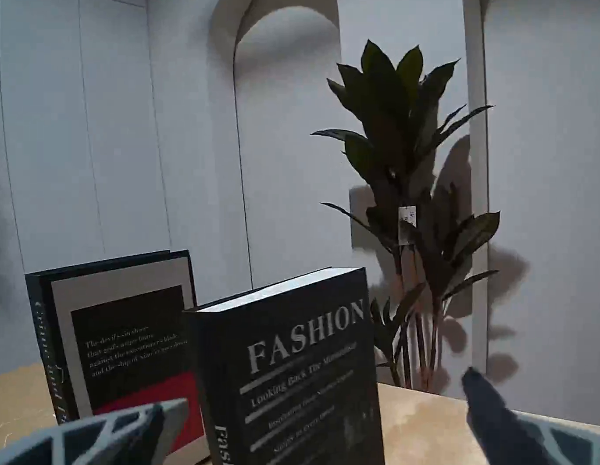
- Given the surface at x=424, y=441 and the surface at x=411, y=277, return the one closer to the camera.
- The surface at x=424, y=441.
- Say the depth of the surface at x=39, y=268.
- Around 1.92 meters.
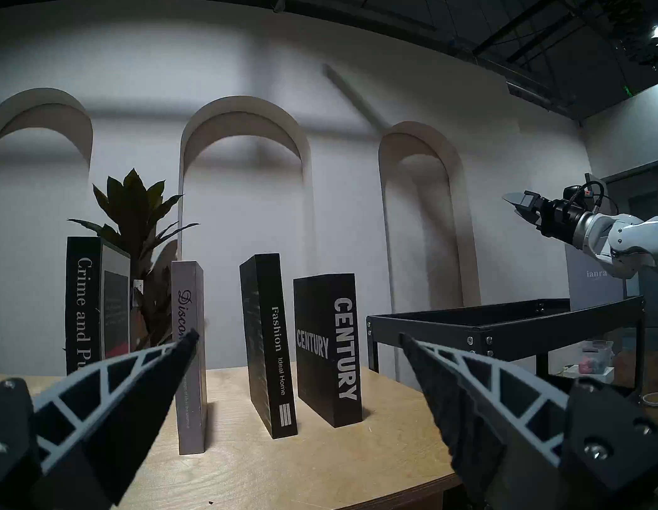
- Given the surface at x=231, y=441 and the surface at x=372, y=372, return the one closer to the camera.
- The surface at x=231, y=441.
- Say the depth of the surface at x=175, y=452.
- Around 0.33 meters.
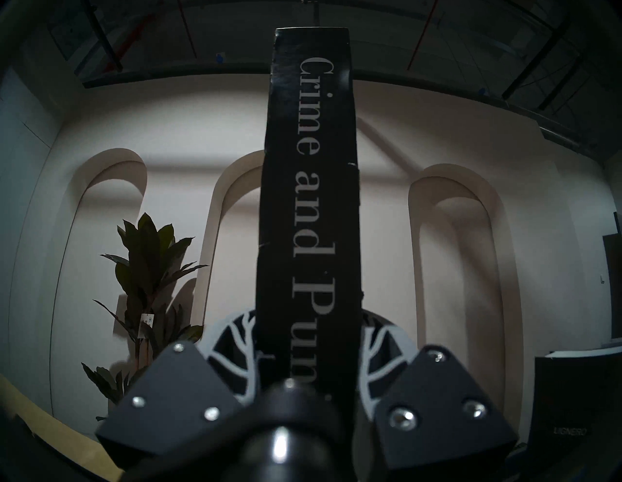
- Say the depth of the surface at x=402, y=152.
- Around 1.66 meters.
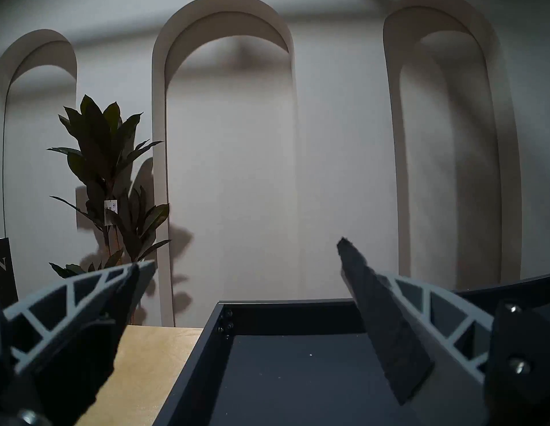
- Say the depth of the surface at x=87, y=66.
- Around 1.39 meters.
